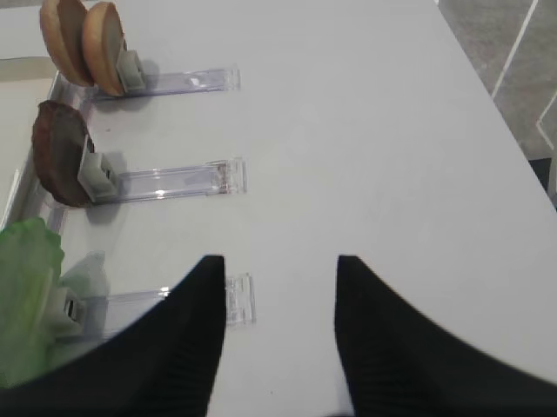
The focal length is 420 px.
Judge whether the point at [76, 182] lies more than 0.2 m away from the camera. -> Yes.
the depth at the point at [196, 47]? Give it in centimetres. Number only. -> 54.1
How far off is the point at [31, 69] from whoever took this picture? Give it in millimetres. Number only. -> 503
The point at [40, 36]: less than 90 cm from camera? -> Yes.
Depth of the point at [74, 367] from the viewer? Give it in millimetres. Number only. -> 65
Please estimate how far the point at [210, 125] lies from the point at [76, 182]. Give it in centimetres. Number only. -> 15.0
